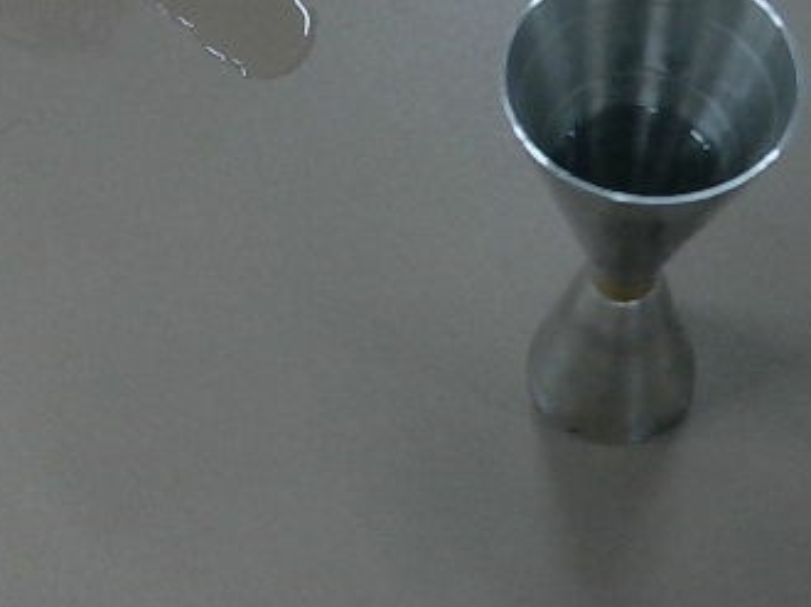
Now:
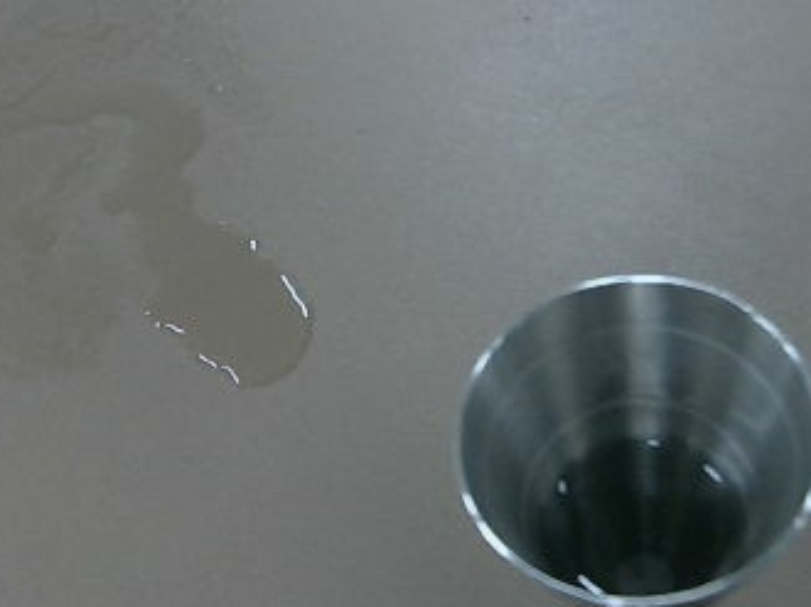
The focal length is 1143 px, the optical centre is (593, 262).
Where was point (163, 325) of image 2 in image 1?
[173, 17]
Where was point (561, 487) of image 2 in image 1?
[573, 135]
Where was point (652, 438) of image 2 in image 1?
[651, 106]
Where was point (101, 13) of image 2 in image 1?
out of view
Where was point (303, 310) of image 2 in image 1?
[305, 14]
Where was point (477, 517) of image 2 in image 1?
[517, 129]
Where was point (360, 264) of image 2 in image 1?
out of view
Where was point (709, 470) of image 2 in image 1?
[693, 134]
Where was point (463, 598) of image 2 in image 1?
[452, 268]
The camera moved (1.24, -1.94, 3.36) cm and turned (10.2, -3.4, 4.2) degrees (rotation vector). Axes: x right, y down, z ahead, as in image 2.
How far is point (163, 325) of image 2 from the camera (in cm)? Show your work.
Same point in image 1: (173, 17)
Lens distortion: small
Without the rotation = (173, 17) rotated by (-10.2, 3.4, -4.2) degrees = (247, 254)
Disparity in x = 247 - 163 = 84 px
Pixels from centre = 247 - 593 = -346 px
Depth = (focal length · move right - pixels from centre · move ahead) / disparity = (1143 · 1.24 - (-346) · 3.36) / 84 = (1417.32 - (-1162.56)) / 84 = 2579.88 / 84 = 30.7 cm
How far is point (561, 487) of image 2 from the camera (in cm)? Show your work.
Same point in image 1: (573, 135)
Lens distortion: small
Without the rotation = (573, 135) rotated by (-10.2, 3.4, -4.2) degrees = (639, 338)
Disparity in y = 338 - 487 = -149 px
Pixels from centre = 338 - 262 = 76 px
Depth = (focal length · move down - pixels from centre · move ahead) / disparity = (1143 · (-1.94) - 76 · 3.36) / (-149) = (-2217.42 - 255.36) / (-149) = -2472.78 / (-149) = 16.6 cm
